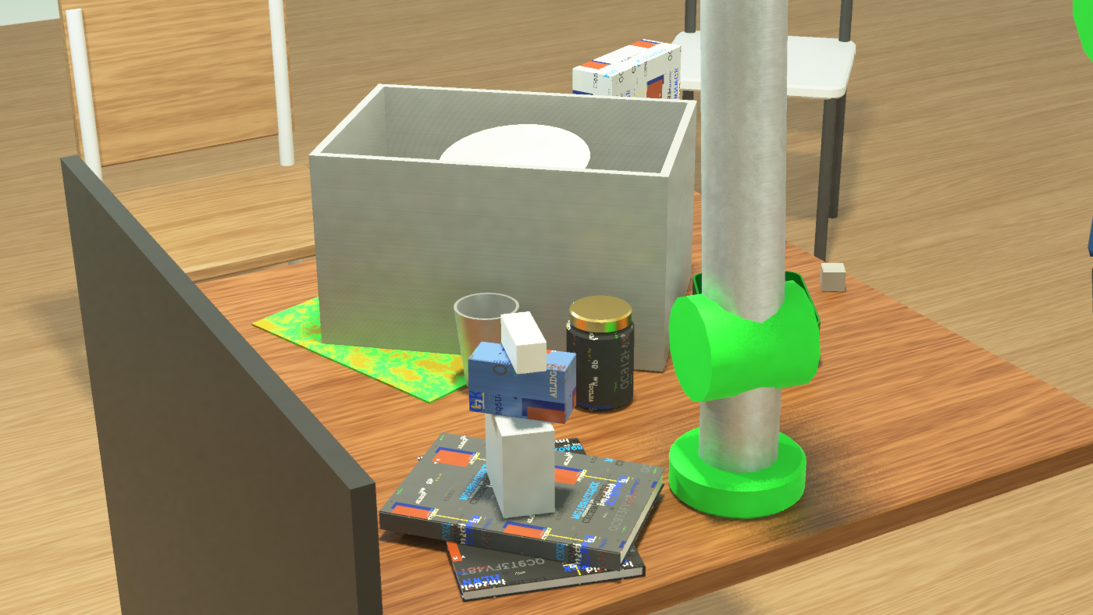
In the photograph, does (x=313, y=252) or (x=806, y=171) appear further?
(x=806, y=171)

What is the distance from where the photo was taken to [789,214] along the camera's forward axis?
13.946 ft

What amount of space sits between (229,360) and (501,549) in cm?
28.5

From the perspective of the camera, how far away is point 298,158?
15.296 ft

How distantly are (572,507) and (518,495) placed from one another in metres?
0.05

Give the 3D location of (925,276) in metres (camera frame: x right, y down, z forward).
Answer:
(0.887, -0.072, 3.881)

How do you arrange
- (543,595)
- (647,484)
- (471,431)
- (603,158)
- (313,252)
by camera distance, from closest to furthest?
(543,595) → (647,484) → (471,431) → (603,158) → (313,252)

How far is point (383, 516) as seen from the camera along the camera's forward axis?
4.796 ft

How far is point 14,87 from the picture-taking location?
5.31 metres

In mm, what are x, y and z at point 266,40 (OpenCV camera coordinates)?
(-530, -504, 3137)

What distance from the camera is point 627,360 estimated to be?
1.67 metres

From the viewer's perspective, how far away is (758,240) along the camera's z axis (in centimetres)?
142.4

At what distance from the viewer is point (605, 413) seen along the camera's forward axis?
1.69 m

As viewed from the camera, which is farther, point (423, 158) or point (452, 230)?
point (423, 158)

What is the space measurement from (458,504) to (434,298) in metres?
0.36

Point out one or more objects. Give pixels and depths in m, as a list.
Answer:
- box (521, 464): 1.430 m
- book (570, 534): 1.426 m

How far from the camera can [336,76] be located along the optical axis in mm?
5398

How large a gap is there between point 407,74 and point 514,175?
3.78 metres
